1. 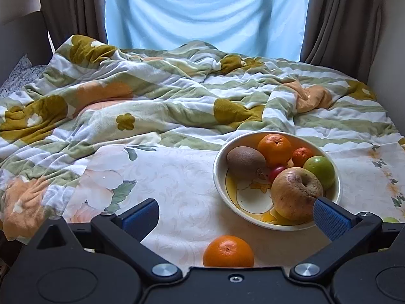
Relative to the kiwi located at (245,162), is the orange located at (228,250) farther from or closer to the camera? Closer
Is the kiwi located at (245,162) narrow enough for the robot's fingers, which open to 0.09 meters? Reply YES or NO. YES
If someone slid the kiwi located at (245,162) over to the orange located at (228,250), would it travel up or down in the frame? Down
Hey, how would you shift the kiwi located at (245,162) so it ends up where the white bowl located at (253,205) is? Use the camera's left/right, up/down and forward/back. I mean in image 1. 0.010 meters right; 0.059 meters down; 0.016 meters back
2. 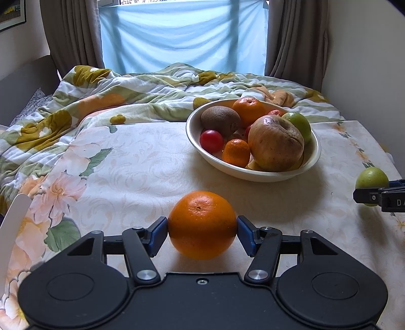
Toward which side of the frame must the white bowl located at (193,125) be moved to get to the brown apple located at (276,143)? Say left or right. Right
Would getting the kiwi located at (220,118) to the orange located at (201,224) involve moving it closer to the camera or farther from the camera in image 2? Closer
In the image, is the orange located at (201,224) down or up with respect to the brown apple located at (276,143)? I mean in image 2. Down
